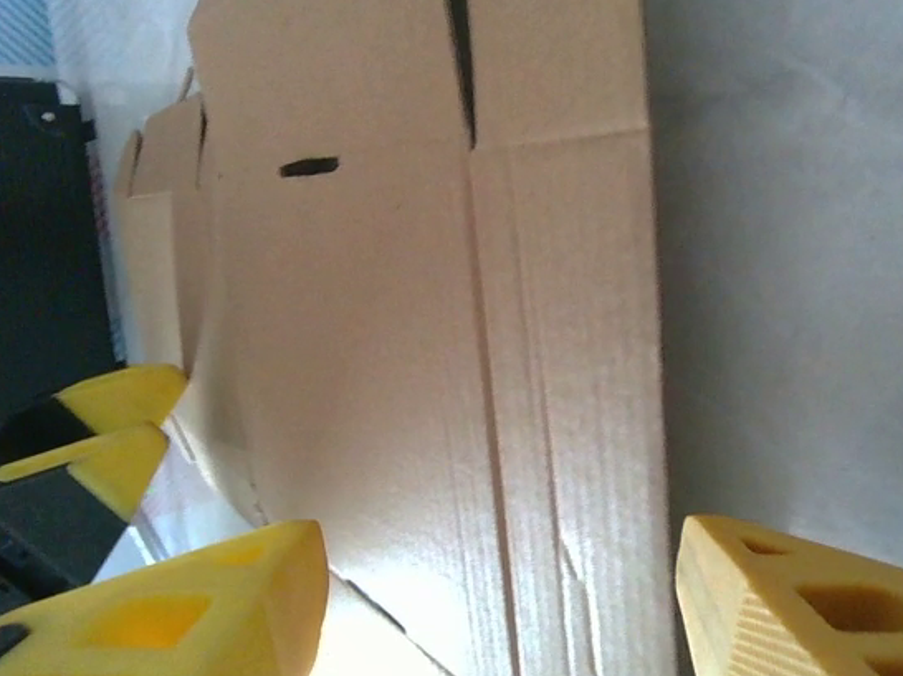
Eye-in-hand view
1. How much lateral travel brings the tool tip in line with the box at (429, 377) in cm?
1.8 centimetres left.
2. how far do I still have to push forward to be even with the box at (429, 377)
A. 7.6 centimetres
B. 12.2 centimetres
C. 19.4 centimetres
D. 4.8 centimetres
A
